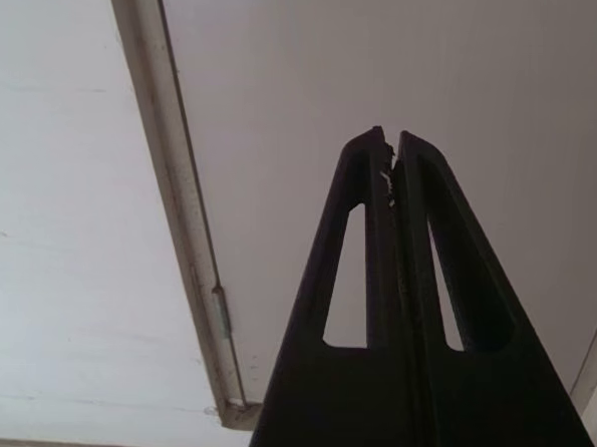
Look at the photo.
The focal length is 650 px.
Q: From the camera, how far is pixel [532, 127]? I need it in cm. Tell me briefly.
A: Pixel [532, 127] appears at a camera distance of 63.9 cm.
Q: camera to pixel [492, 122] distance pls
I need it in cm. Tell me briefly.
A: The camera sees pixel [492, 122] at a depth of 64.0 cm.
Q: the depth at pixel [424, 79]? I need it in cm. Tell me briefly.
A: Relative to the camera, pixel [424, 79] sits at a depth of 61.6 cm.
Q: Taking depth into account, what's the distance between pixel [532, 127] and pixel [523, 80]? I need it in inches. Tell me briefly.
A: The Euclidean distance from pixel [532, 127] to pixel [523, 80] measures 2.3 in.
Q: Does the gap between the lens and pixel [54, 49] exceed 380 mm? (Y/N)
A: Y
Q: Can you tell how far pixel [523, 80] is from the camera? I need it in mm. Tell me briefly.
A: The z-distance from the camera to pixel [523, 80] is 602 mm.
